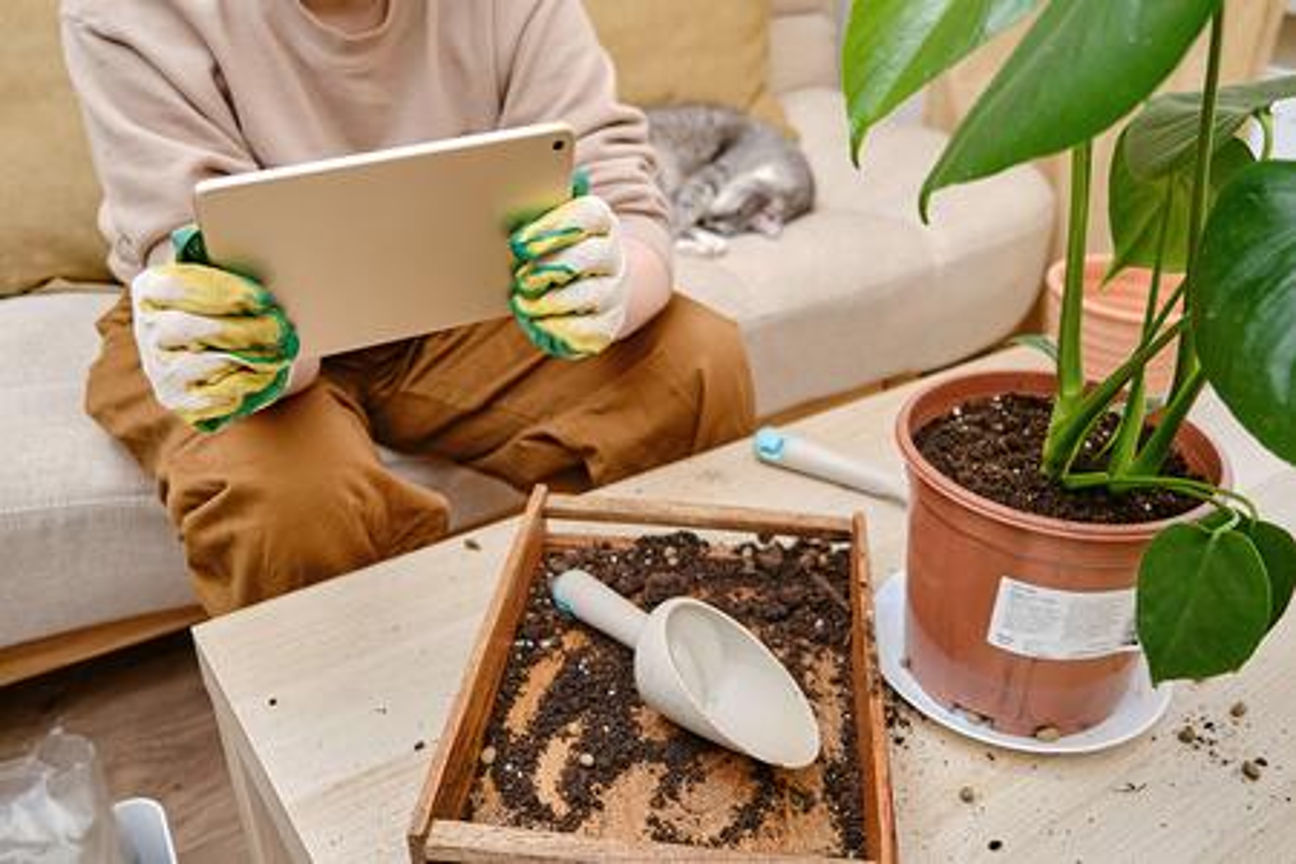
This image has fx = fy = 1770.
Work out how far the yellow and green gardening glove at (208,338) is from the camera's viewpoint. Measure in centimeters. Roughly is fine.

106 cm

Pick the farther one: the brown trousers at (427,407) or the tablet at (387,234).

The brown trousers

To pick up the yellow and green gardening glove at (208,338), how wide is it across (centimeters)? Roughly is fine.

12 cm

What's the minimum gripper opening that fits around the terracotta flower pot at (1018,554) (centimeters)? Roughly is fine.

19 cm

Estimate how far from the lens the terracotta flower pot at (1018,554) is. Measure in centimeters. Roughly is fine.

90 cm

What's the distance from my viewpoint to the white plastic scoop at (701,672) (centimeters)? Roughly is fine.

95 cm

What's the 3D distance the terracotta flower pot at (1018,554) to the tablet at (387,234) (centimeters)? Roughly is fine.

42 cm

Longest visible extent of the tablet at (387,234) (centimeters)? Roughly is fine.

22 cm

